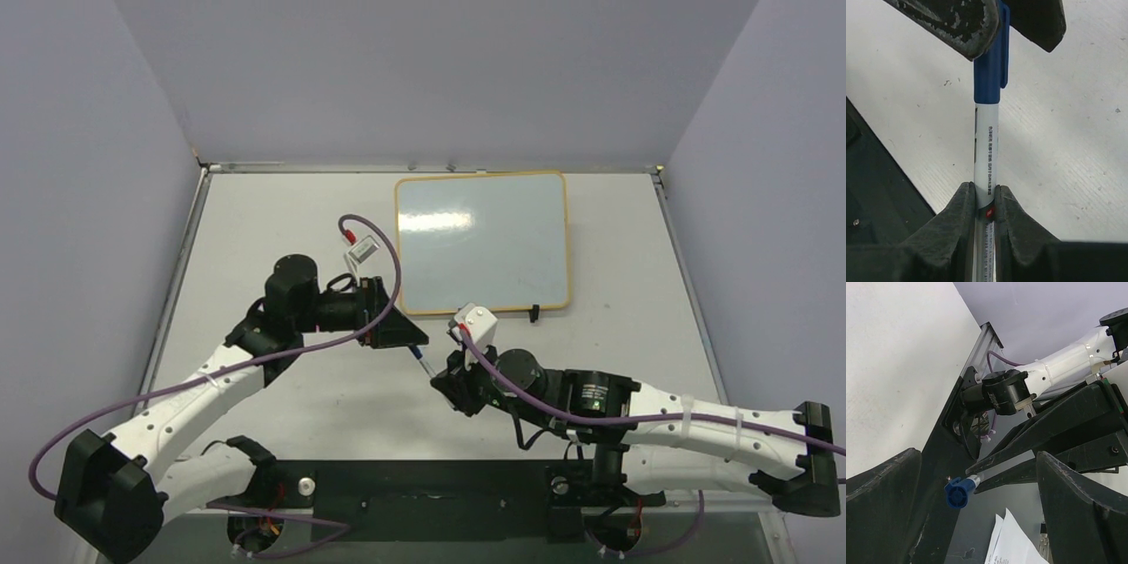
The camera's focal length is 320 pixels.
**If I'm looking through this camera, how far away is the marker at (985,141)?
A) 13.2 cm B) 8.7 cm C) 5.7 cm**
A

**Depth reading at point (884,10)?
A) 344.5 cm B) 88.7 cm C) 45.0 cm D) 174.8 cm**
C

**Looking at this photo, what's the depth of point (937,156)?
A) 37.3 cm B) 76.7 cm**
A

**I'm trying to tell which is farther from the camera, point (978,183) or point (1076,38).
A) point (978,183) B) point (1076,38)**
B

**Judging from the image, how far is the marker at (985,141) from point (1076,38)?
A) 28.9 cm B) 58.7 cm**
A

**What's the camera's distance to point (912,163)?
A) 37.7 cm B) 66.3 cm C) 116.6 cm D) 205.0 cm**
A

